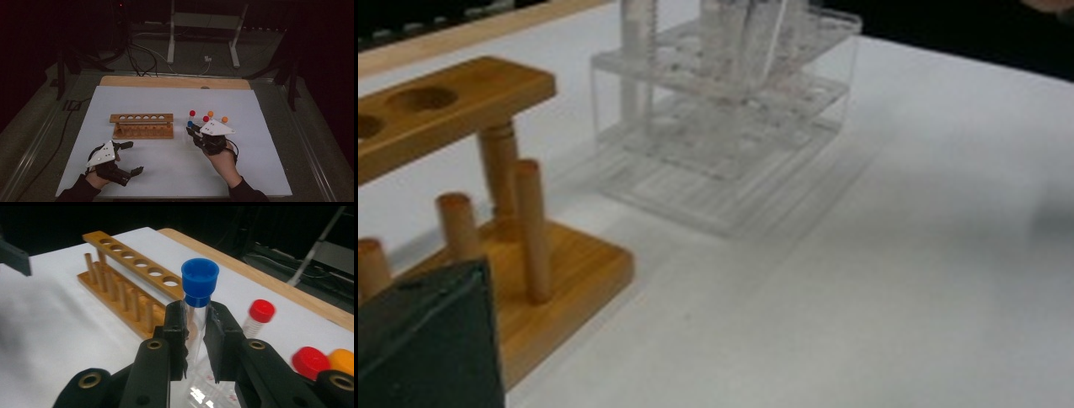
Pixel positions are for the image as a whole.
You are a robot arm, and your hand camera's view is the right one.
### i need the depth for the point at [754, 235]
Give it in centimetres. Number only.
31.6

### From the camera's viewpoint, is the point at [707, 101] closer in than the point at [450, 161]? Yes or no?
Yes.

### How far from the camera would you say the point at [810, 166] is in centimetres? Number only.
38.0

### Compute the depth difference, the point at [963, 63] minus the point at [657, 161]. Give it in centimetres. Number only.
20.9

